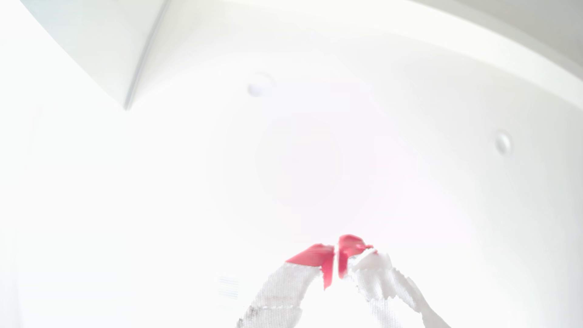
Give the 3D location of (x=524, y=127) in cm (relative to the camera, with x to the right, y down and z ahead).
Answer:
(18.3, -3.7, 26.1)

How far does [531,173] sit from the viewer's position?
0.840ft

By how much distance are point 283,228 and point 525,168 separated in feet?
0.65

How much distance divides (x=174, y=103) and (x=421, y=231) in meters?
0.19

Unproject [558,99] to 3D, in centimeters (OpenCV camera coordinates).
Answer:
(24.2, -7.0, 27.1)

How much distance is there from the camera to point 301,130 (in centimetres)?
23.8

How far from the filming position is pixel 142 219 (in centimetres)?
22.2

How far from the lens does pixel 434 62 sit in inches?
10.24

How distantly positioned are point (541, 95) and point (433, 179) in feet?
0.49

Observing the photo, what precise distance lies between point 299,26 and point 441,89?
113 millimetres

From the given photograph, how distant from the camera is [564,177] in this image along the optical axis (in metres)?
0.26

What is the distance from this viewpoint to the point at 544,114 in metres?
0.27

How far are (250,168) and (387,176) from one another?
89 millimetres

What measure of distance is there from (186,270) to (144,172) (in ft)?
0.23

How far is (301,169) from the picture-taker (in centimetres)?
23.5

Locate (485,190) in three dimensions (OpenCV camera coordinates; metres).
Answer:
(0.134, 0.014, 0.250)

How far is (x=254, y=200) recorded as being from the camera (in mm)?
230

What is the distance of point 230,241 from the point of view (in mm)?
226
